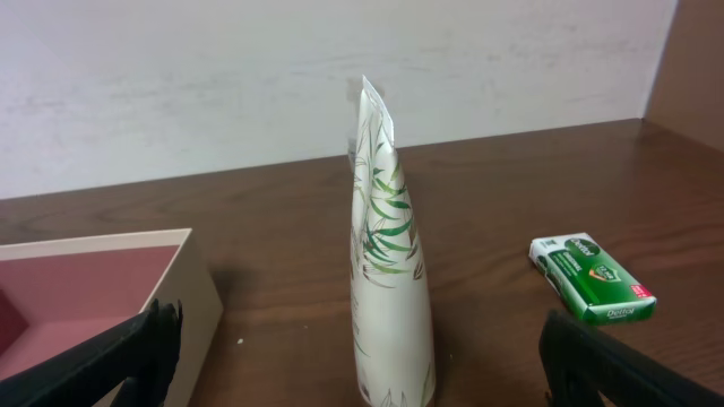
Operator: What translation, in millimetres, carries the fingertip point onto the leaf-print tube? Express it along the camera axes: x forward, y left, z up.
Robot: (81, -16, -12)
